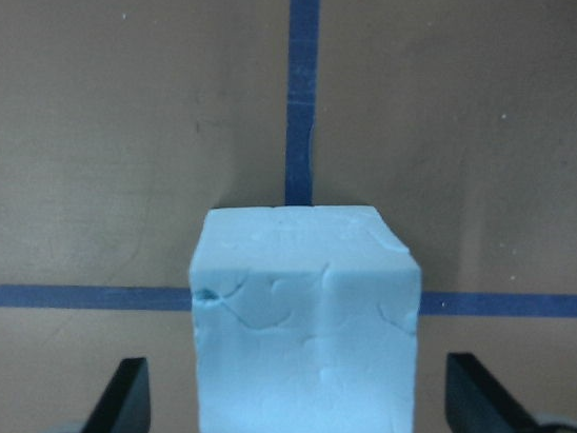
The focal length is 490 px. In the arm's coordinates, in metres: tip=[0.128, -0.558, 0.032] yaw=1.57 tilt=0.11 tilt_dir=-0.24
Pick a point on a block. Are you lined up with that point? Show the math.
Block: pixel (305, 292)
Where the gripper would land: (295, 369)
Error right in the image ≈ 0.002 m
Error up in the image ≈ 0.038 m
Image right, in the arm's axes = (cos(yaw), sin(yaw)) = (cos(1.57), sin(1.57)) = (0.001, 1.000)
Image up, in the arm's axes = (-sin(yaw), cos(yaw)) = (-1.000, 0.001)
Move = error right · image right + error up · image up = 0.002 · (0.001, 1.000) + 0.038 · (-1.000, 0.001) = (-0.038, 0.002) m
Goal = tip + move = (0.128, -0.558) + (-0.038, 0.002) = (0.090, -0.556) m
Distance to move = √((-0.038)² + 0.002²) = 0.038 m
Lined up (within 0.02 m)? 0.038 ≥ 0.02, so no
